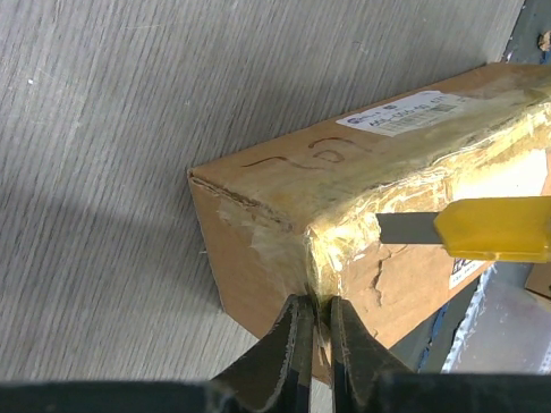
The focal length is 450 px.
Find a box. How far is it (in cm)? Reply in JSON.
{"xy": [287, 205], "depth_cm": 13.5}
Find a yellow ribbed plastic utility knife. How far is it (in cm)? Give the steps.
Position in the image: (493, 228)
Edges: (533, 262), (536, 197)
Size in pixels = sqrt((536 - 533)**2 + (262 - 197)**2) = 65 px
Actual size ~ 1.6 cm
Depth = focal length * actual size / size in pixels = 450 * 1.6 / 65 = 11.1 cm
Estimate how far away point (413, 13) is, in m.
0.231
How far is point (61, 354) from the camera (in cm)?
16.0
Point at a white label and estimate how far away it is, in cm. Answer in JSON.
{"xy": [423, 109], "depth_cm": 21.2}
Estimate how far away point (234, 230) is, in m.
0.157
